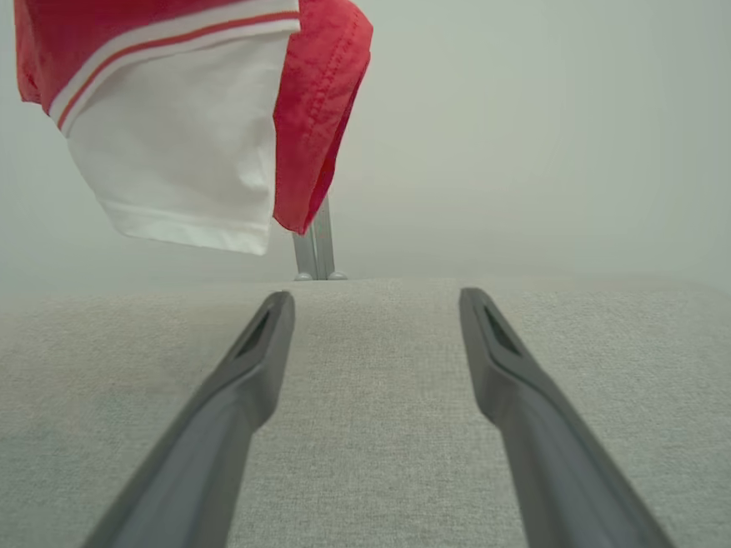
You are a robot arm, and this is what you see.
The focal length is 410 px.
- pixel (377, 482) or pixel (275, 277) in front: pixel (377, 482)
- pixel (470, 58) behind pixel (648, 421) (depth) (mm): 368
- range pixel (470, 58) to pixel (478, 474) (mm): 615
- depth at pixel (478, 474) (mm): 245
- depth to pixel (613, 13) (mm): 605
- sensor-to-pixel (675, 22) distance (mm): 604
